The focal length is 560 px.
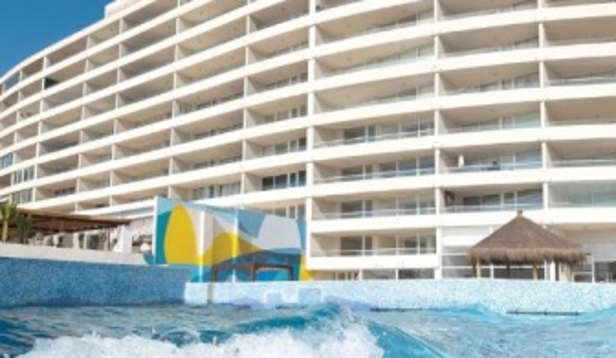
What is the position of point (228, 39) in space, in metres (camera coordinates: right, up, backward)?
(-4.66, 8.35, -36.30)

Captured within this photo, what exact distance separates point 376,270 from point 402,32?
11198 mm

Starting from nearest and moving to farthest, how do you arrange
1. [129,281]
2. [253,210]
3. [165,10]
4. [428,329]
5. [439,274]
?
[428,329]
[129,281]
[439,274]
[253,210]
[165,10]

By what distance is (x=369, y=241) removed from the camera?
91.6 ft

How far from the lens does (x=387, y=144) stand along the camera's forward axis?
25.6 m

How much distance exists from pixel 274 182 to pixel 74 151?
54.7 ft

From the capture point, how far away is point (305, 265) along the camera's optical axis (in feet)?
89.9

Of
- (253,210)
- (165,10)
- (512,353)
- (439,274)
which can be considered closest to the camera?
(512,353)

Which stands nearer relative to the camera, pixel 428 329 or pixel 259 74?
pixel 428 329

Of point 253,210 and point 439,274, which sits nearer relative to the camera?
point 439,274

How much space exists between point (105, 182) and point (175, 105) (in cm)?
865

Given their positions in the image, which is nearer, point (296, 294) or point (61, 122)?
point (296, 294)

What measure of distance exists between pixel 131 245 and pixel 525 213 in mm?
17026

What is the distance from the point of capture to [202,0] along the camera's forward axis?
36233 mm

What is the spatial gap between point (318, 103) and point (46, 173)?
88.0 feet

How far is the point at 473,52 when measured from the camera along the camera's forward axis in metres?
26.6

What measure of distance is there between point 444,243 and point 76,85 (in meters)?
31.7

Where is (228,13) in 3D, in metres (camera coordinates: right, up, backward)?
(-4.44, 9.46, -34.82)

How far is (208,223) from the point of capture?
24.7 meters

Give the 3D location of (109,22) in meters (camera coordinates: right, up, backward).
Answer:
(-13.72, 10.72, -42.98)

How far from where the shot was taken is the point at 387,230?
84.4 ft

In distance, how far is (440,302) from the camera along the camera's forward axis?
16.7 meters

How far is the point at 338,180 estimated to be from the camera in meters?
28.7
